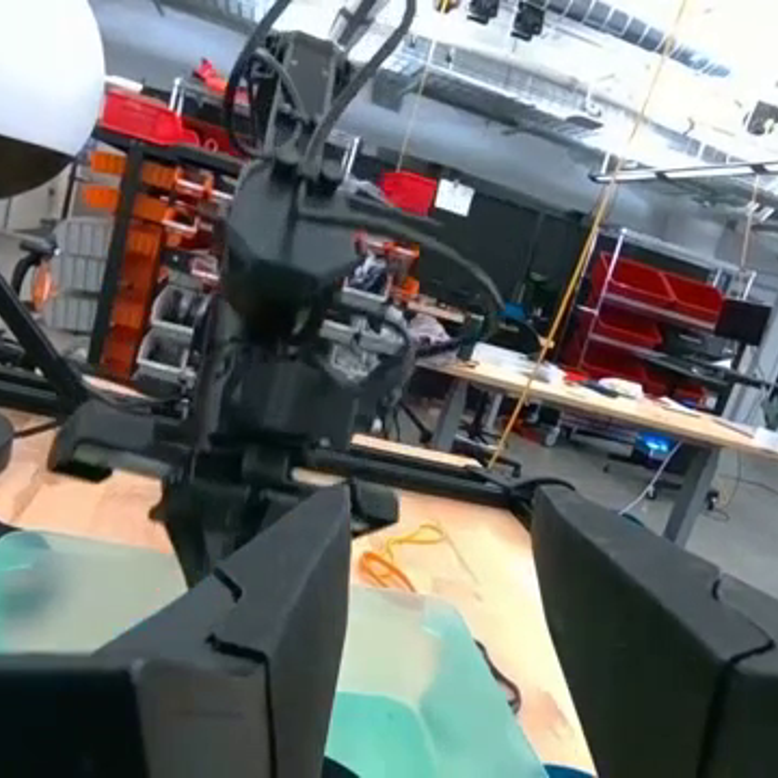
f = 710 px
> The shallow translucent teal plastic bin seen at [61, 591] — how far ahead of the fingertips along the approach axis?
About 21.5 cm.
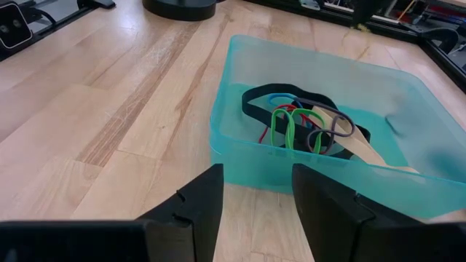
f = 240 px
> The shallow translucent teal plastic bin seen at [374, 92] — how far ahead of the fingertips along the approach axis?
About 23.6 cm.
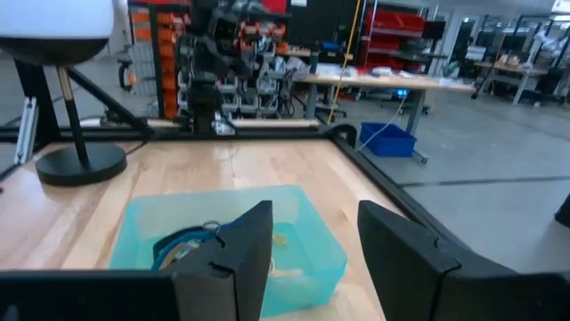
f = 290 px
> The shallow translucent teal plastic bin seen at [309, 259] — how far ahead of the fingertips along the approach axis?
About 24.5 cm.
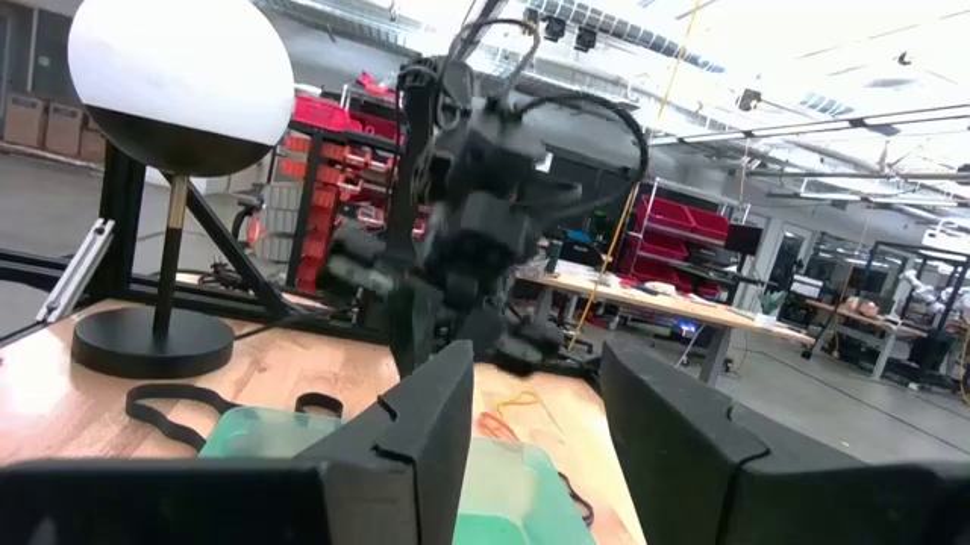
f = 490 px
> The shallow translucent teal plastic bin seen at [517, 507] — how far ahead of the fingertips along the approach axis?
About 23.1 cm.
